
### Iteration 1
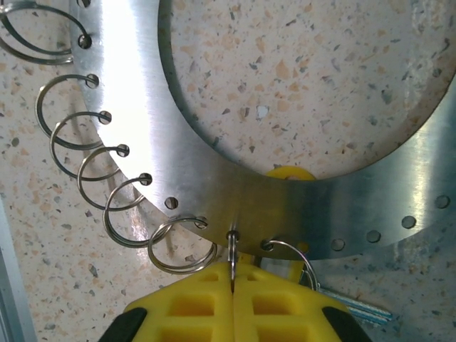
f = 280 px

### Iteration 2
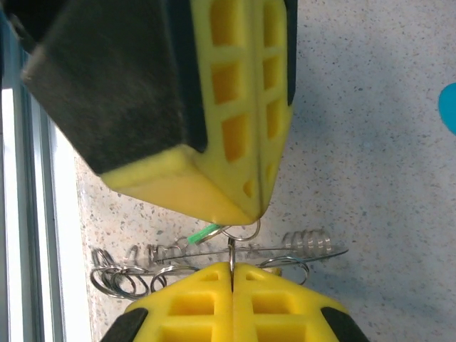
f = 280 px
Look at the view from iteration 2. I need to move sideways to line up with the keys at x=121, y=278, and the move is 89 mm to the left.
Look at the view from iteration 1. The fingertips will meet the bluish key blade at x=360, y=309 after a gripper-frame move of 46 mm to the right, 15 mm down and 0 mm back.
